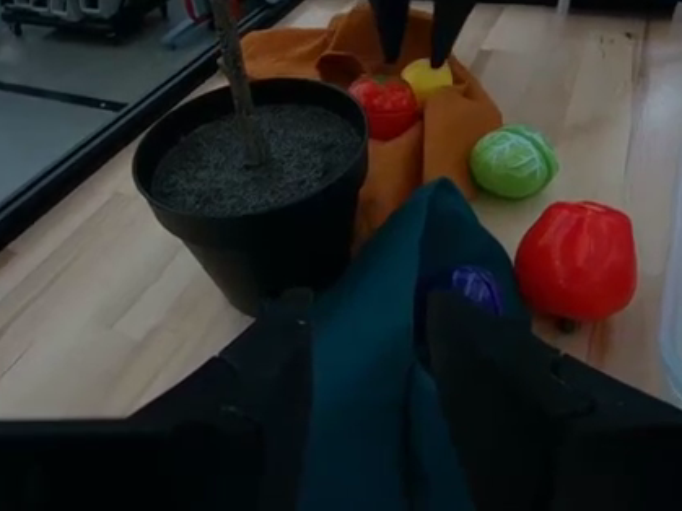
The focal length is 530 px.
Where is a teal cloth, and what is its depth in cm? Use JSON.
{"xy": [380, 466], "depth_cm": 20.4}
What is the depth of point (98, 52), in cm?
299.1
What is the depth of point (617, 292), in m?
0.248
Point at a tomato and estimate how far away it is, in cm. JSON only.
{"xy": [383, 93], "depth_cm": 36.6}
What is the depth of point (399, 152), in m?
0.348
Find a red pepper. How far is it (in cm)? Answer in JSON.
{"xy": [575, 254], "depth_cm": 25.0}
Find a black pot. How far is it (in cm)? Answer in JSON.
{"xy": [272, 251], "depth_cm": 24.5}
